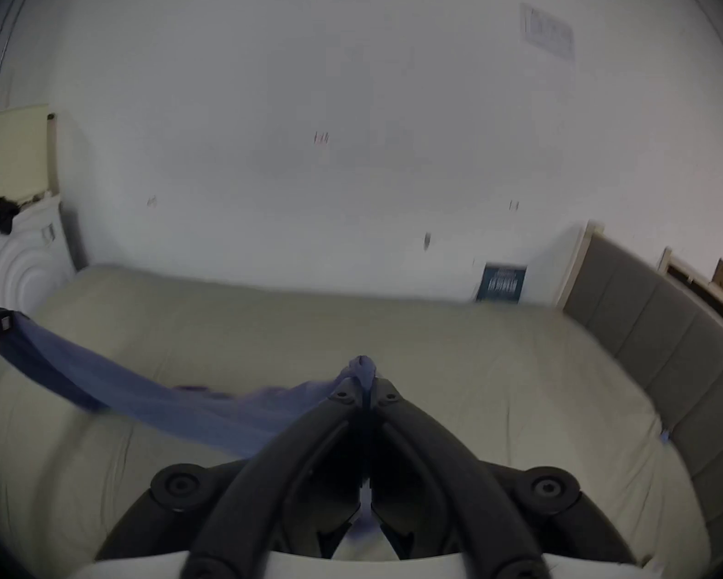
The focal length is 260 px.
The distance between the lens and the point at [527, 190] is 675 millimeters.
The range from the camera to the point at [428, 252] is 788 millimeters.
Out of the point at [299, 303] and the point at [191, 349], closest to the camera is the point at [191, 349].
The direct distance between the point at [428, 252] and the point at [501, 162] works out to 359 millimeters.
The distance from the camera to the point at [172, 166] comes out to 649 millimeters.
The distance from the camera to the point at [341, 70] is 527 millimeters.
The camera is separated from the point at [501, 162] by 638 millimeters.
